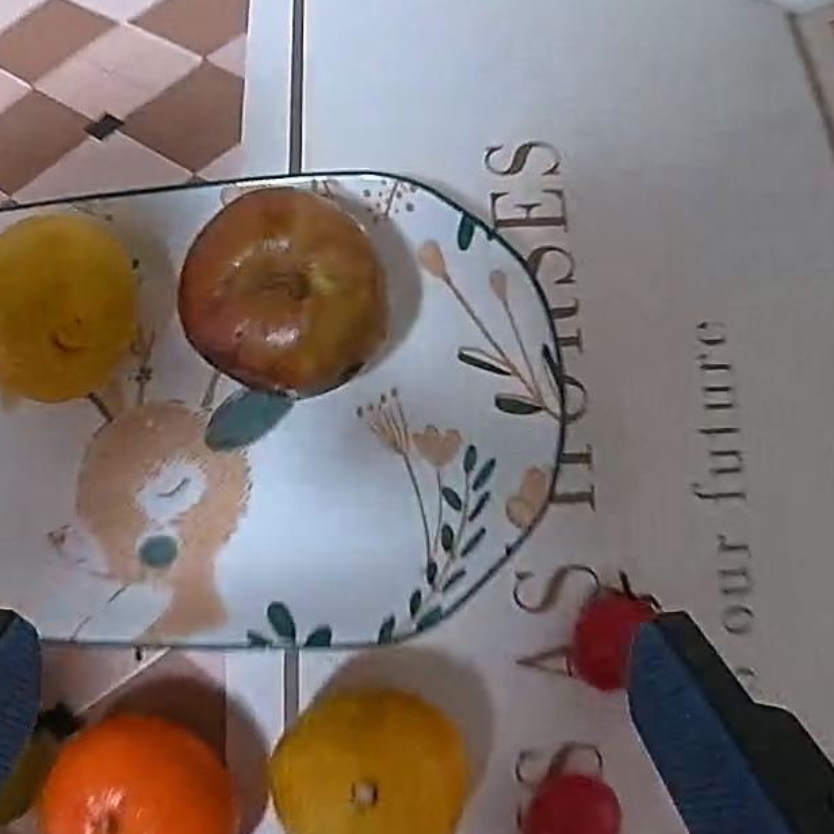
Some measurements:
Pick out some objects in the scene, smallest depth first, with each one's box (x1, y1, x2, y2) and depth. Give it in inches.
- red apple: [179, 187, 389, 397], 9.3 in
- red strawberry: [569, 588, 658, 690], 9.4 in

